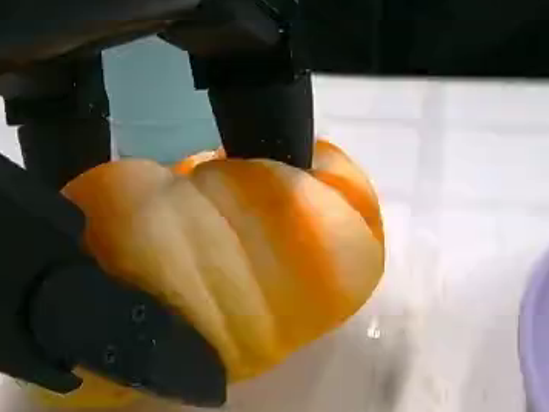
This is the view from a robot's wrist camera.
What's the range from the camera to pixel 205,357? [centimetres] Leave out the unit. 11.9
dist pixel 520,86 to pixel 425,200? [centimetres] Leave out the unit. 18.1
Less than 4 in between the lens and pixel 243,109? No.
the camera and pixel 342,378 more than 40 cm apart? No.
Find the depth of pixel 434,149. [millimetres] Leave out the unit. 320
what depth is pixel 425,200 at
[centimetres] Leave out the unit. 27.0
